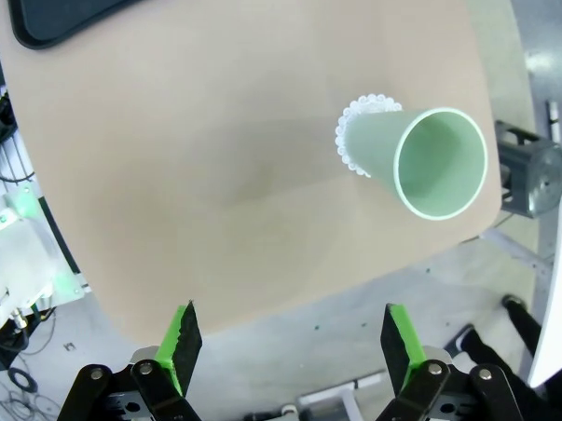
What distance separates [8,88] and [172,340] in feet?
1.371

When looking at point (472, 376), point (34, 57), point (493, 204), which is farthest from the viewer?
point (493, 204)

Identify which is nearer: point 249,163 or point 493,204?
point 249,163

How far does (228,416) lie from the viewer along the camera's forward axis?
1.737m

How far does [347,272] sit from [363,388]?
66.09 inches

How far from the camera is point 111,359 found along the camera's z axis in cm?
153.1

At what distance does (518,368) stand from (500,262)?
1.181 m

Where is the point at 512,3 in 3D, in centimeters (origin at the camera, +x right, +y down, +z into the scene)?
(117.7, -106.8, 119.0)

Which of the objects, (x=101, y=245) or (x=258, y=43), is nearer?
(x=258, y=43)

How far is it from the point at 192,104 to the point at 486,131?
387 millimetres

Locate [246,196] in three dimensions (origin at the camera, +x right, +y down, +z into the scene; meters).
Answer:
(-0.040, -0.016, 0.391)

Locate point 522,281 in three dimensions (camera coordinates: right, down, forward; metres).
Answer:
(1.460, 0.426, 1.640)

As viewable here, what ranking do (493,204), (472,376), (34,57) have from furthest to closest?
1. (493,204)
2. (34,57)
3. (472,376)

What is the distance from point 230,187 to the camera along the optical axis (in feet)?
1.265

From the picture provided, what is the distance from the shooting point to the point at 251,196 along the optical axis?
15.42 inches

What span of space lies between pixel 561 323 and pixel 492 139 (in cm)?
56.1

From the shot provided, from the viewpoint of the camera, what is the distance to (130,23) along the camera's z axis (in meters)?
0.313

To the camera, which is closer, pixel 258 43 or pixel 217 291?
pixel 258 43

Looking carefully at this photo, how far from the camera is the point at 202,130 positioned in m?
0.362

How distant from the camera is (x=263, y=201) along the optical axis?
0.395m

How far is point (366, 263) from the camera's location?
0.437 m

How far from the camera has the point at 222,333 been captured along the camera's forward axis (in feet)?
5.135

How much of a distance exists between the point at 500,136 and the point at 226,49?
144.0cm
